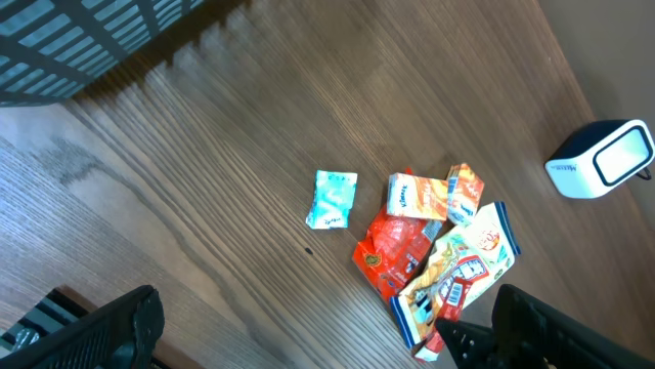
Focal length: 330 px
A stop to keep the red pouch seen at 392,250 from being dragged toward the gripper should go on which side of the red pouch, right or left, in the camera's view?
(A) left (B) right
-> (A) left
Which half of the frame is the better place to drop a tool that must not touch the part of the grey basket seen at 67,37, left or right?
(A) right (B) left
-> (A) right
